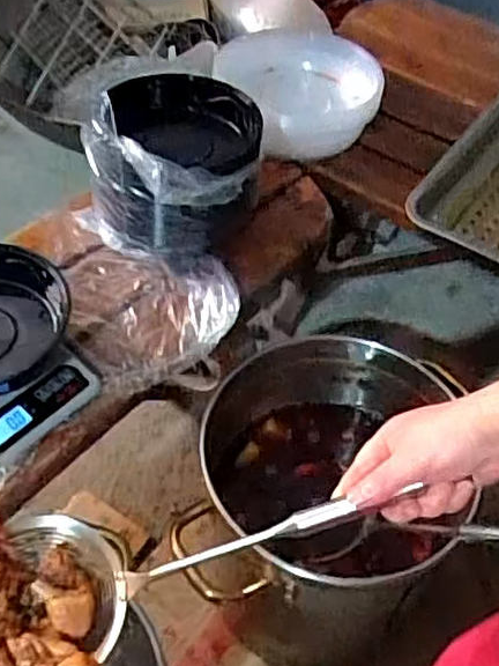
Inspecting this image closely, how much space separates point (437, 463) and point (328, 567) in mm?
400

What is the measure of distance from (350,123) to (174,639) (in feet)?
2.547

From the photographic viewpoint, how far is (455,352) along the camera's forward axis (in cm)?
145.5

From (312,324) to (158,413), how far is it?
14.11 inches

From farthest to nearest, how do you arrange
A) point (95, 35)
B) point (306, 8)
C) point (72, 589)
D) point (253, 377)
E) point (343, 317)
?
point (306, 8) > point (95, 35) > point (343, 317) > point (253, 377) > point (72, 589)

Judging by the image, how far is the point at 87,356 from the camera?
0.821 meters

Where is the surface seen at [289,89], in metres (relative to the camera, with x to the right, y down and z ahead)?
(0.066, -0.403, 1.204)

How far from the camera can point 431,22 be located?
54.66 inches

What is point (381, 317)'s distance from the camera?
4.778 ft

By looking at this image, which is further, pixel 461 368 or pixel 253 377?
pixel 461 368

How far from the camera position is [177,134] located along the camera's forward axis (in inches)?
38.31

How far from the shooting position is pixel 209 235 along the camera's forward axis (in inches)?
36.29

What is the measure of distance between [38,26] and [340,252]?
886 mm

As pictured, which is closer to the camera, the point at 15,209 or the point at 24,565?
the point at 24,565

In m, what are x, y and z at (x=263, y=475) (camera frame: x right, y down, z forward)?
(0.019, 0.185, 0.969)

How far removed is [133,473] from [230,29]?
116.9cm

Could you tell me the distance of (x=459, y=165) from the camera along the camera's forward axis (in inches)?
41.56

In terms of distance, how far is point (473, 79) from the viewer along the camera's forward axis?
129.3 centimetres

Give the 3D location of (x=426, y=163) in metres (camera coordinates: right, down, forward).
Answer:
(0.275, -0.262, 1.125)

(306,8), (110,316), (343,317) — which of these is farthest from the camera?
(306,8)

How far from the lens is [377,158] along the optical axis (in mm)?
1128

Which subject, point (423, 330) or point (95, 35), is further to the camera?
point (95, 35)

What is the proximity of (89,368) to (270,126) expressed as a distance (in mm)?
451
